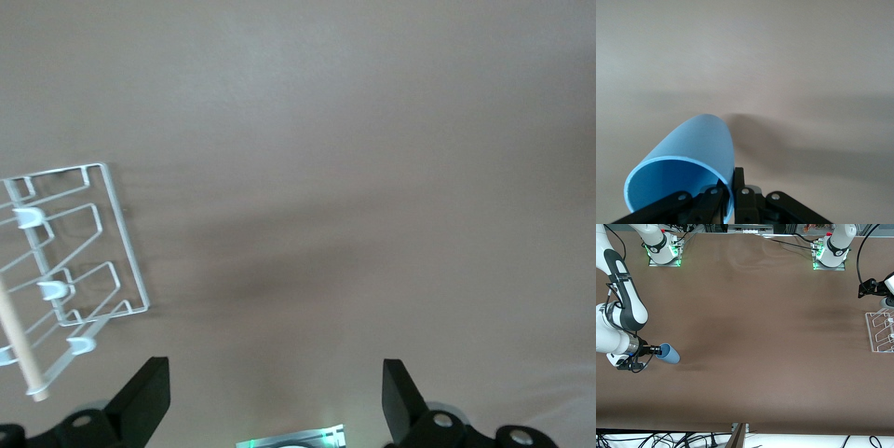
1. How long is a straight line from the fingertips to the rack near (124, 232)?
43.9 centimeters.
